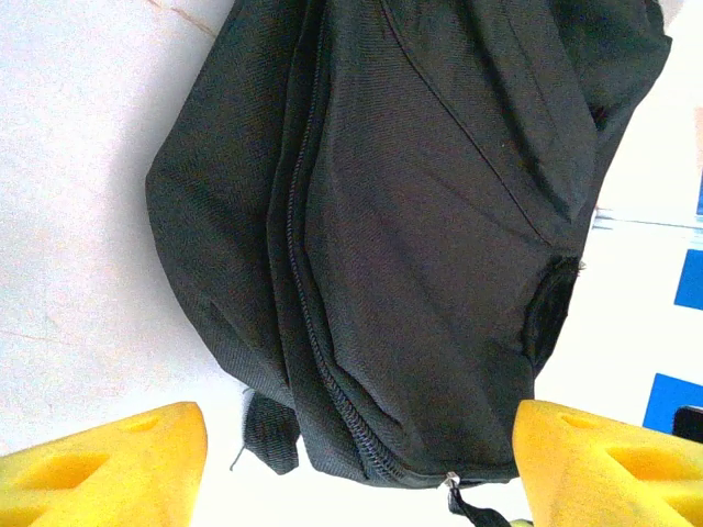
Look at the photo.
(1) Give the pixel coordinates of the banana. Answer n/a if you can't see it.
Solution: n/a
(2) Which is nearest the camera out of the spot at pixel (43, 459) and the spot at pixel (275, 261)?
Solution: The spot at pixel (43, 459).
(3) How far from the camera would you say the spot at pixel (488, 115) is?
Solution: 24.6 centimeters.
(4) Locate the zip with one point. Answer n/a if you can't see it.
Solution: (320, 363)
